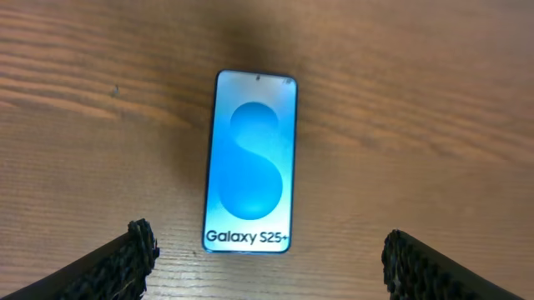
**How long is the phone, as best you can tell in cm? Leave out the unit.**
15.7

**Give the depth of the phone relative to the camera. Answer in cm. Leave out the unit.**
23.4

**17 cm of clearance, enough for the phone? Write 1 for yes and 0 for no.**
1

